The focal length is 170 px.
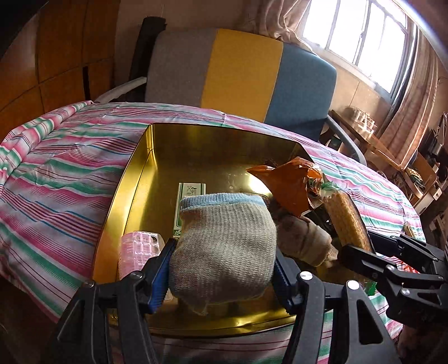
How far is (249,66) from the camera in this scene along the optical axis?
0.72 metres

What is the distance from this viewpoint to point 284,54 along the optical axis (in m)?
0.66

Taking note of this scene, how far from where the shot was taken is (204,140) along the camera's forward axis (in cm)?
27.8

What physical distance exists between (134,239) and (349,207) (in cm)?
18.9

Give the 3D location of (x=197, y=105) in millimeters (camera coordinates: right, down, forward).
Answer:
(-129, -519, 892)

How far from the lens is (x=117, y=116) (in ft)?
1.19

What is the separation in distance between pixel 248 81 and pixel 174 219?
0.89m

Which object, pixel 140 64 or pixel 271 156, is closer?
pixel 271 156

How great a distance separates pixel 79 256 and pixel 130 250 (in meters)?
0.09

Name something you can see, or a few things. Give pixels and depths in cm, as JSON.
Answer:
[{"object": "blue cuff", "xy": [224, 199], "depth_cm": 11.3}, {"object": "gold tin box", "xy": [134, 180], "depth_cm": 20.7}, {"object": "pink case", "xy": [139, 252], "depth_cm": 13.0}, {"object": "green-white carton", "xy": [191, 189], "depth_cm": 18.6}]

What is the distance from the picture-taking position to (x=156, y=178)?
23.6cm

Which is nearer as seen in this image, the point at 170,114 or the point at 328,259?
the point at 328,259

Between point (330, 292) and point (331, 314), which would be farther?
point (331, 314)

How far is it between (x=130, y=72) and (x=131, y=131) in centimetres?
95.7

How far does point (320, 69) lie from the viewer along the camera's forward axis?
0.67 m

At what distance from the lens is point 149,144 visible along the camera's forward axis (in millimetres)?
259

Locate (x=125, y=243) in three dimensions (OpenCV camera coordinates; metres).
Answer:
(-0.085, 0.043, 0.135)

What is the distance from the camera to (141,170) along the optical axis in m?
0.23
